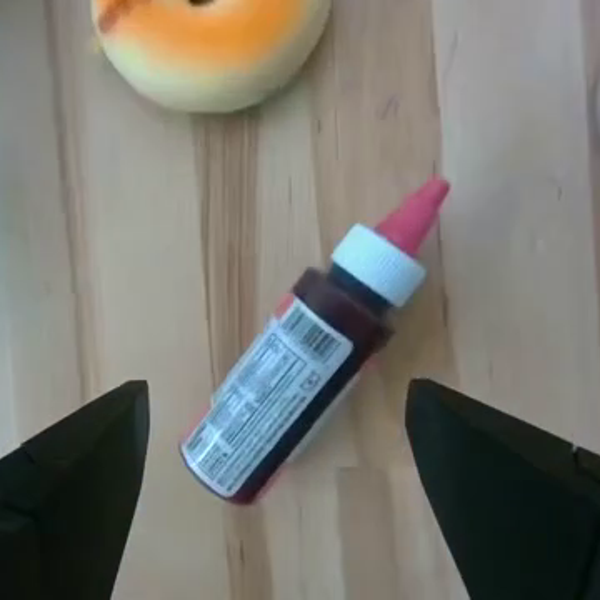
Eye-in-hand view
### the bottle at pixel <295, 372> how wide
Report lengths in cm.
2.9 cm

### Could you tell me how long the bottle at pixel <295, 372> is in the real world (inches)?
4.5 in

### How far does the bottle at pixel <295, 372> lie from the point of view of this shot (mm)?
152 mm

